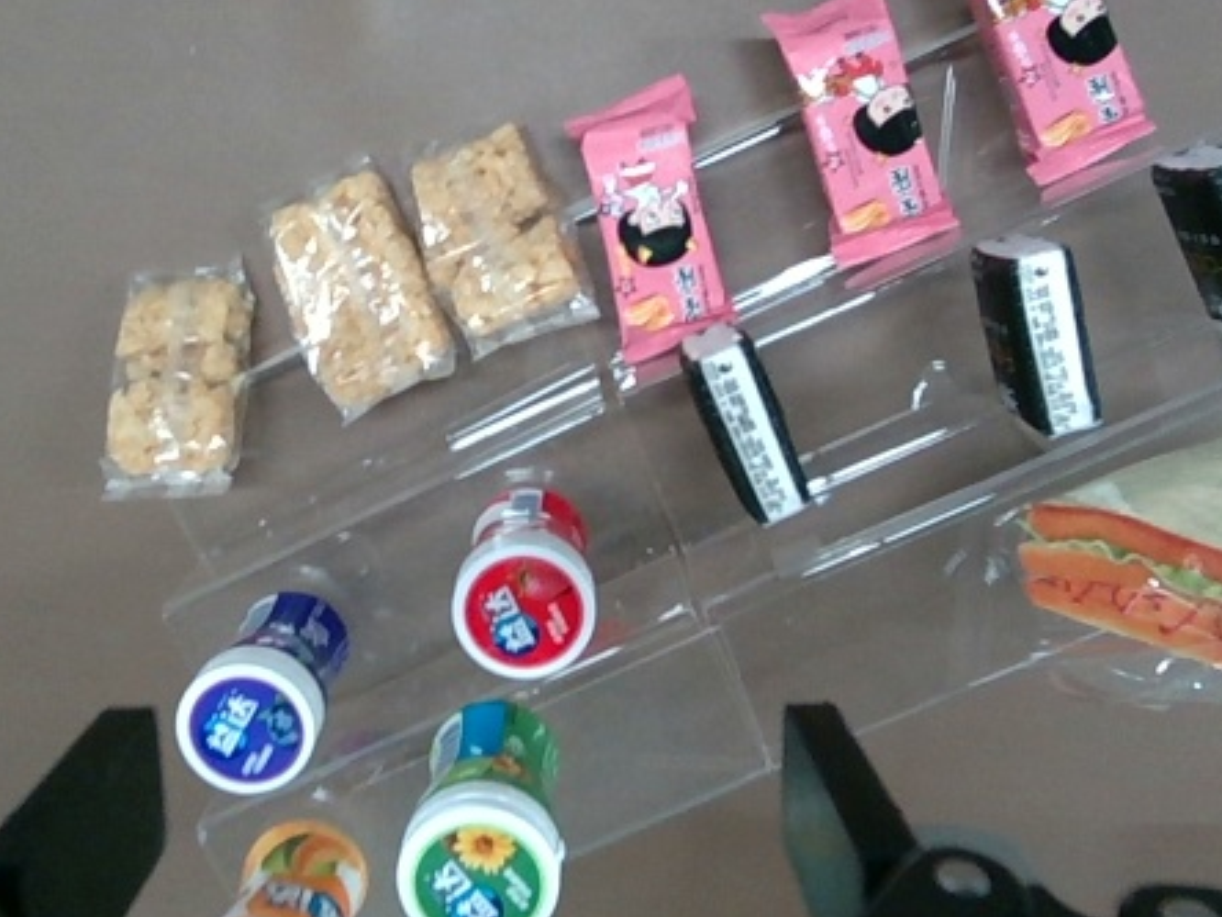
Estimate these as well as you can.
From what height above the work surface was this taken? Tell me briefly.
It's 55.4 cm up.

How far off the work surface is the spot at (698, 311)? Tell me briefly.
It's 6.1 cm up.

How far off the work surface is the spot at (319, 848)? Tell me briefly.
Its height is 16.7 cm.

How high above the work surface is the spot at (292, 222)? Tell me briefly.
It's 1.9 cm up.

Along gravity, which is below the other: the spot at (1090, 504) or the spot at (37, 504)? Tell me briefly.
It's the spot at (37, 504).

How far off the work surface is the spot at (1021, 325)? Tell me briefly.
It's 13.9 cm up.

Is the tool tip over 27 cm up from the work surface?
yep

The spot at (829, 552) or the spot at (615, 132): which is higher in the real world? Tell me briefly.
The spot at (615, 132) is higher.

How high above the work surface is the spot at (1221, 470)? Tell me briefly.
Its height is 18.1 cm.

